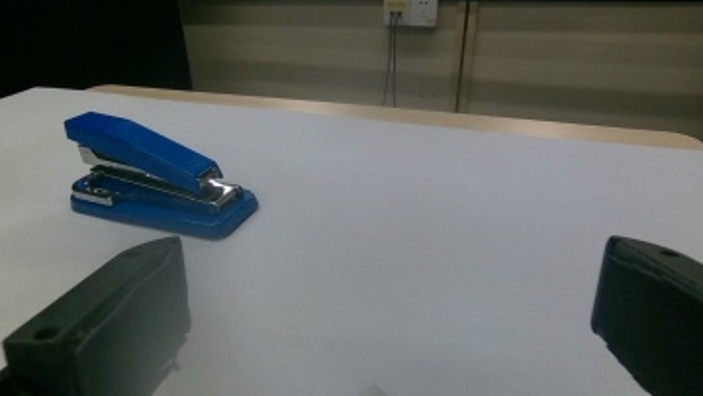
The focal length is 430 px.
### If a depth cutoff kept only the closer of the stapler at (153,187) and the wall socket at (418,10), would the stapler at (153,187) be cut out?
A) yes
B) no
B

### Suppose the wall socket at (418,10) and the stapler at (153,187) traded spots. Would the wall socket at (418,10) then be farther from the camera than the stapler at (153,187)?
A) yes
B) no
B

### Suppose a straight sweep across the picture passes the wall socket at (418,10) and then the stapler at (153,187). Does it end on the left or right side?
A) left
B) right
A

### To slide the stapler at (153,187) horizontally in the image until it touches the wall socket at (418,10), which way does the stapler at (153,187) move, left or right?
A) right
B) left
A

